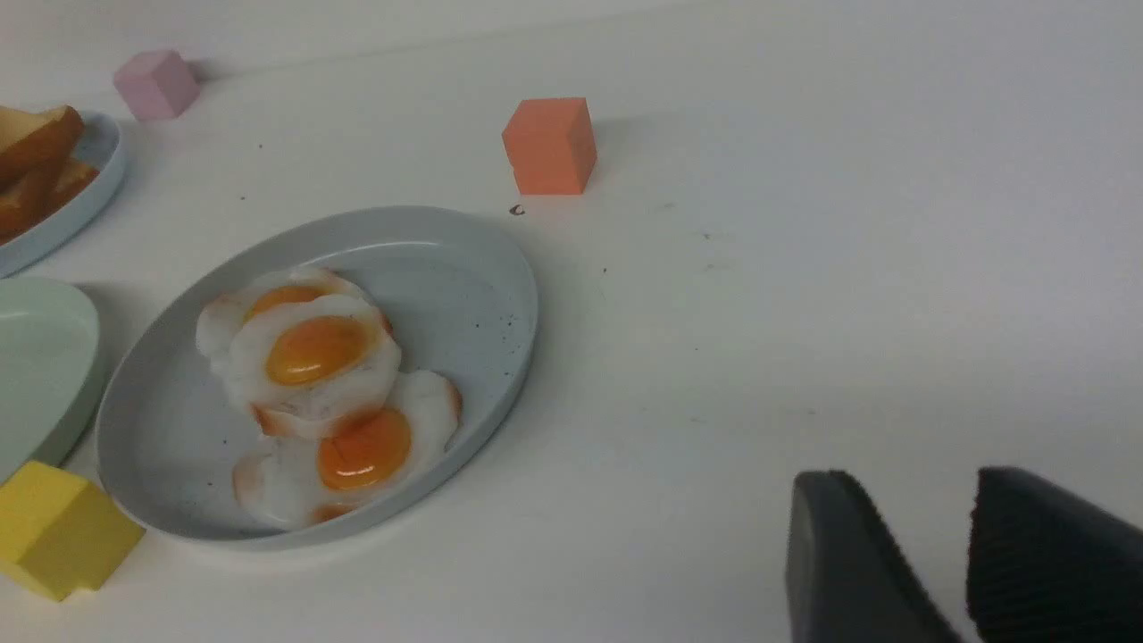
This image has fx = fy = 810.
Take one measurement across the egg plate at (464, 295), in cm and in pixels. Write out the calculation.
True span ≈ 18.3 cm
Opposite edges: (120, 504), (527, 259)
Apparent span = √((527 - 120)² + (504 - 259)²) = 475 px
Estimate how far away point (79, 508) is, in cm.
28.4
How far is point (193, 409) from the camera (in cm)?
34.9
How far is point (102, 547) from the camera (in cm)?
29.4
